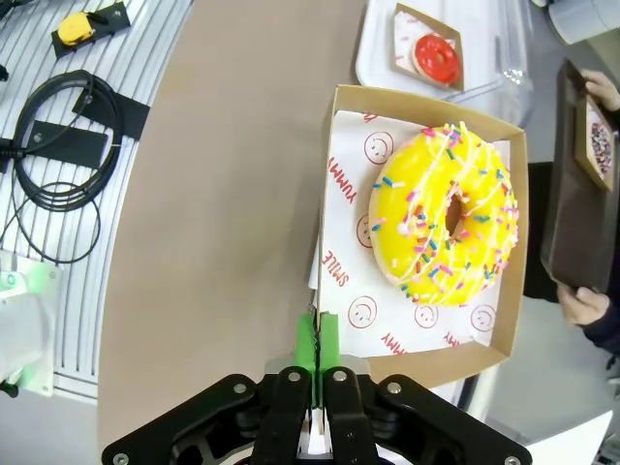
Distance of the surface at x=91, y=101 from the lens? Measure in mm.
470 mm.

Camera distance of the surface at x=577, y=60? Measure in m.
2.273 m.

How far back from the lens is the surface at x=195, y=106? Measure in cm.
41.3 cm.

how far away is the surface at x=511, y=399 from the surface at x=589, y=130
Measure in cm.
217.0 cm.

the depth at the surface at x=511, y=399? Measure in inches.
76.9 in.

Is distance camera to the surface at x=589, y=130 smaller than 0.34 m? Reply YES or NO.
NO.

